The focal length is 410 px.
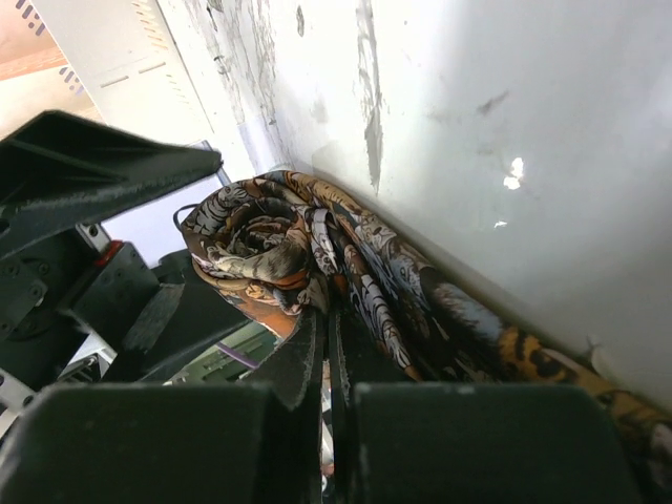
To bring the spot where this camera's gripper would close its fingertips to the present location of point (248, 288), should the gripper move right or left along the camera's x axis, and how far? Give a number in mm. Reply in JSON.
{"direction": "left", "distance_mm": 27}

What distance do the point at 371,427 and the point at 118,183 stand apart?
6.14 inches

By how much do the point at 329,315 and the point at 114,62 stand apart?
0.354 meters

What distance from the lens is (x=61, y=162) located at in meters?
0.160

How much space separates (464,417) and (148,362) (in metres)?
0.218

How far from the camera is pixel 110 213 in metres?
0.157

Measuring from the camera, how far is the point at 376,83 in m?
0.070

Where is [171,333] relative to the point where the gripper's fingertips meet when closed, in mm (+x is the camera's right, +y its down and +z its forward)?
(-89, 24, 79)

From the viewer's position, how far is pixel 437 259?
81mm

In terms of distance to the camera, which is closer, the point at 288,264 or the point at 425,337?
the point at 425,337

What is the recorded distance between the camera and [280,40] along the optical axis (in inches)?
4.12

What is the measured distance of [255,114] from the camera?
0.180m

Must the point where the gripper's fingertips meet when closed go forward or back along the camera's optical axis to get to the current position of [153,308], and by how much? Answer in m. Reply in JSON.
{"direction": "forward", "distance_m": 0.096}

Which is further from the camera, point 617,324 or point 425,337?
point 425,337

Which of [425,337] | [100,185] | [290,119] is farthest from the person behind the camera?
[100,185]

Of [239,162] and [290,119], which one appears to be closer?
[290,119]

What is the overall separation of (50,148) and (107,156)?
2.4 cm

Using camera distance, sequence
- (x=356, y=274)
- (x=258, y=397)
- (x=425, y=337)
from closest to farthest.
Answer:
(x=258, y=397), (x=425, y=337), (x=356, y=274)

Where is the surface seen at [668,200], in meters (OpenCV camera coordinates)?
(0.028, -0.004, 0.034)

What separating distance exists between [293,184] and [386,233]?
60 mm

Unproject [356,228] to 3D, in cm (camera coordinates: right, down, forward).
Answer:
(0.6, -0.6, 10.4)

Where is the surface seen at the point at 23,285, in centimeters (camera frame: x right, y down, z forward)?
(-13.4, 1.4, 17.6)

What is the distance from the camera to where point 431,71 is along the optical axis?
0.055 meters

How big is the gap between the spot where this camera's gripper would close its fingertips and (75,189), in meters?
0.107

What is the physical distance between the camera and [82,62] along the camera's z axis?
0.349m

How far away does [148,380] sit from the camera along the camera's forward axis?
0.706ft
